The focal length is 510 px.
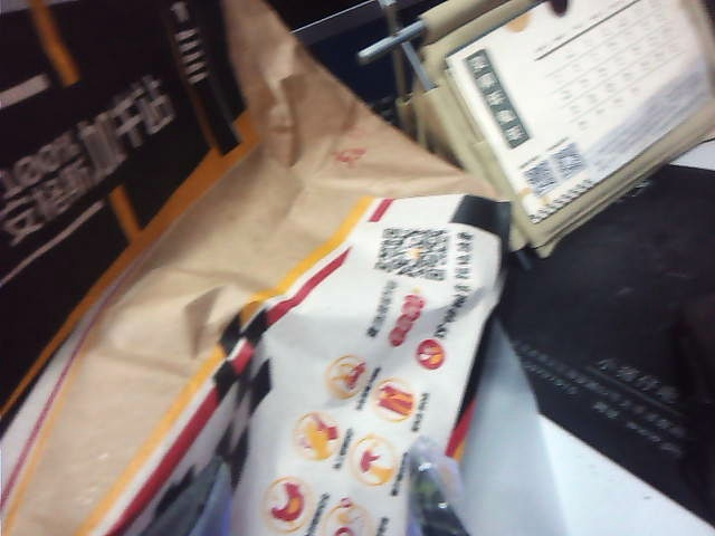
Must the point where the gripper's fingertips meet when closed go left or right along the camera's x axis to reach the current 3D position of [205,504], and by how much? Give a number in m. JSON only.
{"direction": "left", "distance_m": 0.020}

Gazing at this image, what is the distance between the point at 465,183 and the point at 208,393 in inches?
6.86

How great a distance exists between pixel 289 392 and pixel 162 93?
0.123 m

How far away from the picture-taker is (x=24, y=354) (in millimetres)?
150

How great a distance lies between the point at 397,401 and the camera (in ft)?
0.656

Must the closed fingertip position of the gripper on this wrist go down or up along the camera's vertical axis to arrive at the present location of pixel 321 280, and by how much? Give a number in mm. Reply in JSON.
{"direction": "up", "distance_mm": 31}

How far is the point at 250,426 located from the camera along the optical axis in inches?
7.02

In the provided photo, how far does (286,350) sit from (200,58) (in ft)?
0.426

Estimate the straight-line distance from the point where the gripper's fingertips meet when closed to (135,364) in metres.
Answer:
0.095

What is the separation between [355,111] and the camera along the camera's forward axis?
1.088 ft

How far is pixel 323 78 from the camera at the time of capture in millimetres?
319

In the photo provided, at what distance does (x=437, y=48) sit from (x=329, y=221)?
0.128 m

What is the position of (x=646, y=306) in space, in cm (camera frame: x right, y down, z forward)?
(14.5, 2.1, 26.3)

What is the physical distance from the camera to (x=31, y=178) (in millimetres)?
143

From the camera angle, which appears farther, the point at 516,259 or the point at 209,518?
the point at 516,259

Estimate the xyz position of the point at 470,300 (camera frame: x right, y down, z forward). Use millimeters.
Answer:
(47, 15, 222)

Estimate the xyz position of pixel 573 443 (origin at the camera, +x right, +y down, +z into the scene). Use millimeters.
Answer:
(91, 77, 222)

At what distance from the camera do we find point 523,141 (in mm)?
308

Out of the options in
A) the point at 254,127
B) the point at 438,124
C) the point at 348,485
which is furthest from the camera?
the point at 438,124

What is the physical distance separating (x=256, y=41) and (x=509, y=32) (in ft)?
0.487

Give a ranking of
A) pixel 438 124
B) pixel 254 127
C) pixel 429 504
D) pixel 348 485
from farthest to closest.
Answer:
pixel 438 124 → pixel 254 127 → pixel 348 485 → pixel 429 504

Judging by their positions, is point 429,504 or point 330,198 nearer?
point 429,504

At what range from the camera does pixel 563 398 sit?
24.0cm

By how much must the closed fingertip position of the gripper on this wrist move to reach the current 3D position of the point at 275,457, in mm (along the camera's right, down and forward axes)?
(-22, 30, 84)

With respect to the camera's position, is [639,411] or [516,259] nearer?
[639,411]

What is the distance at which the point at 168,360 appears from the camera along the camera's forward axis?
168 millimetres

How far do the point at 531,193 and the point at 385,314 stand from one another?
157 millimetres
